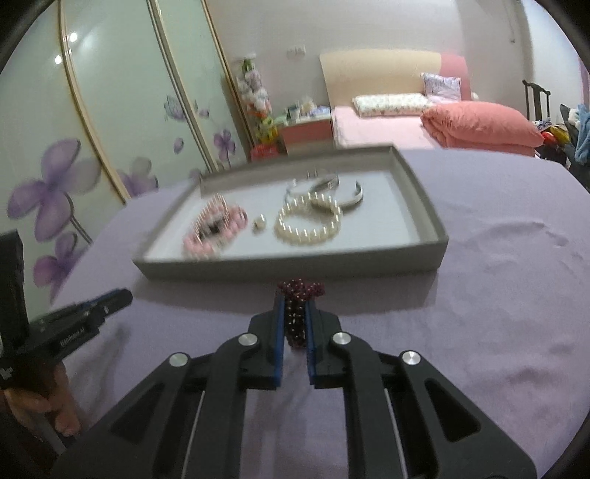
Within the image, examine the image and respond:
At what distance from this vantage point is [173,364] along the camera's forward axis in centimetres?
5.7

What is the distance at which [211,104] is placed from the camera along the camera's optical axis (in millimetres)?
1496

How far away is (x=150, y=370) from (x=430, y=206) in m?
0.294

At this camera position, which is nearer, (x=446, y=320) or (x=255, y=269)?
(x=446, y=320)

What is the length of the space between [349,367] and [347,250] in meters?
0.103

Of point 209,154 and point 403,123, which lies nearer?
point 403,123

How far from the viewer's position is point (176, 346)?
0.166 m

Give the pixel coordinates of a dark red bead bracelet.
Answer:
[297, 313]

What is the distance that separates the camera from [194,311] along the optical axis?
0.631ft

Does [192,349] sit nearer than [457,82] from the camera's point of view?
Yes

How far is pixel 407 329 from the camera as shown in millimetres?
137

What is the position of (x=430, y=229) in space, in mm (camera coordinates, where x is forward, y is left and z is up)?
(177, -122, 10)

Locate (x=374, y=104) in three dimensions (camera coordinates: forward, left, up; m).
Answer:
(1.438, -0.620, 1.045)

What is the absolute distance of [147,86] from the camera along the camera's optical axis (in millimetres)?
865

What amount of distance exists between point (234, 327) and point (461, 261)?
20.5cm

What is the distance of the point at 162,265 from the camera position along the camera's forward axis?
0.209 metres

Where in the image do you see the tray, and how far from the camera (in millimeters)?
(295, 263), 174 millimeters

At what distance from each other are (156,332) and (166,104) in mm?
1429

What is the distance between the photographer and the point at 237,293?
0.198 metres
